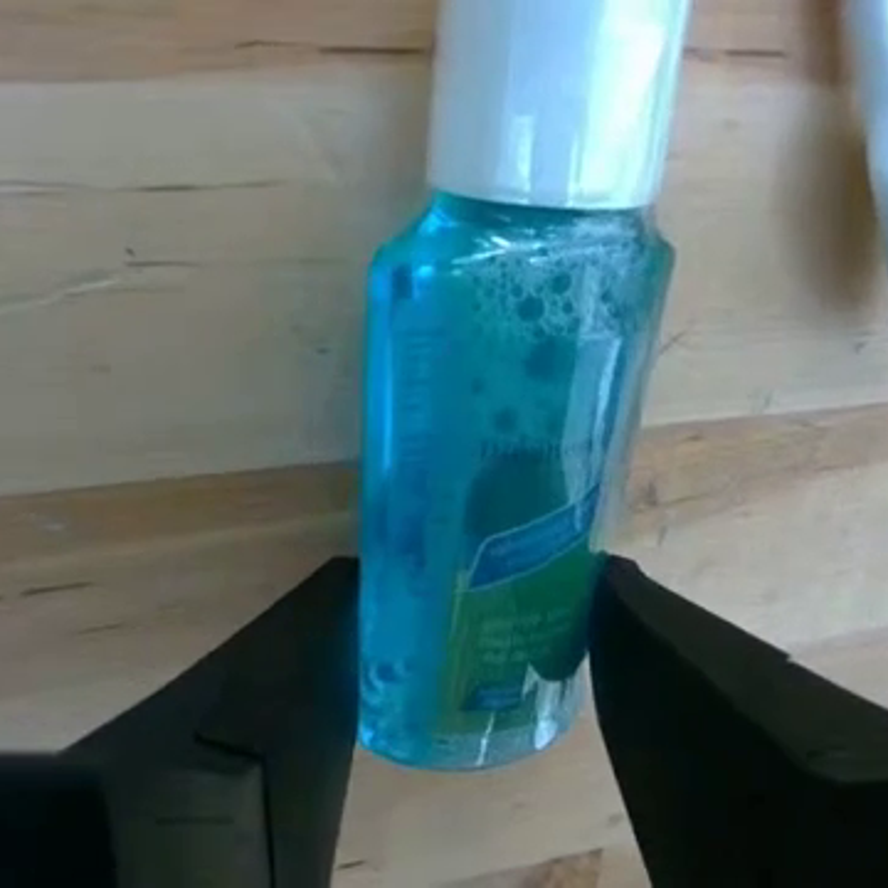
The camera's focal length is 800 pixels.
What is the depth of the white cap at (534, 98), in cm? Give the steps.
True span ≈ 2.3 cm
Edges: (435, 92), (671, 107)
Span in pixels = √((671 - 435)² + (107 - 92)²) = 236 px
Depth = focal length × true span / span in pixels = 800 × 2.3 / 236 = 7.8 cm
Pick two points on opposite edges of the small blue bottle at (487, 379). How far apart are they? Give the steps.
True span ≈ 3.1 cm
Edges: (369, 373), (643, 389)
Span in pixels = √((643 - 369)² + (389 - 373)²) = 274 px
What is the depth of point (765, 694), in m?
0.068
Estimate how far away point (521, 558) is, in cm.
8.9
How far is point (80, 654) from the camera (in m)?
0.106
